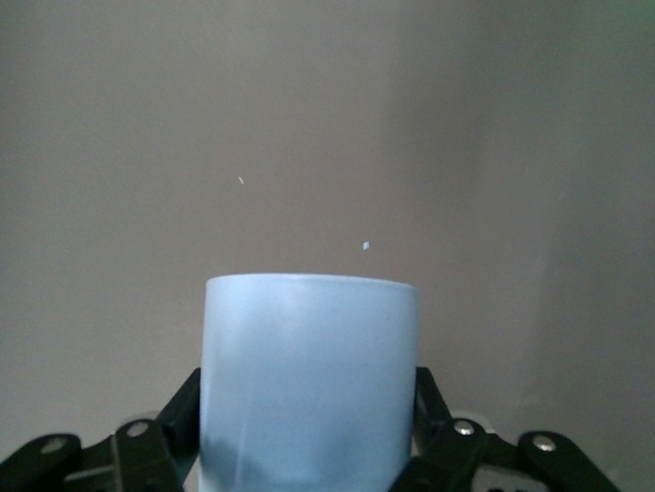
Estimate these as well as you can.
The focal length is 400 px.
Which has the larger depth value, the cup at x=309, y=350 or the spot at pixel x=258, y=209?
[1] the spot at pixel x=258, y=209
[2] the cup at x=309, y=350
1

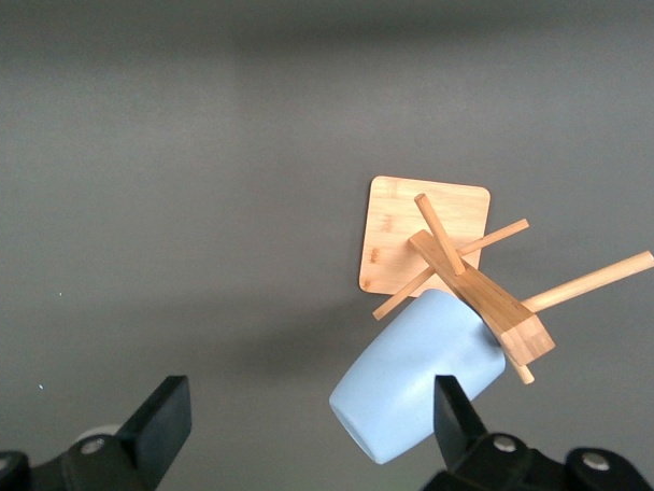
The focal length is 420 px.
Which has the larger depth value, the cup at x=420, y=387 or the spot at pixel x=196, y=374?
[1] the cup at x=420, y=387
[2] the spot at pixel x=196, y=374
2

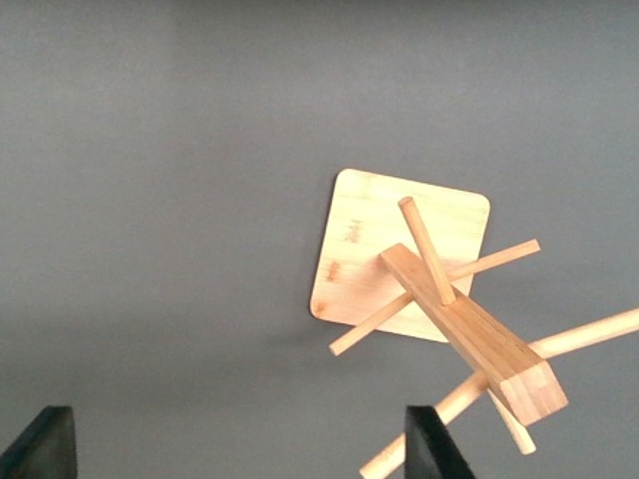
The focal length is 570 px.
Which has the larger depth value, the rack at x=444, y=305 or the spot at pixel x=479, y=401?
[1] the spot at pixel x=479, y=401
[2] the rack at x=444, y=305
1

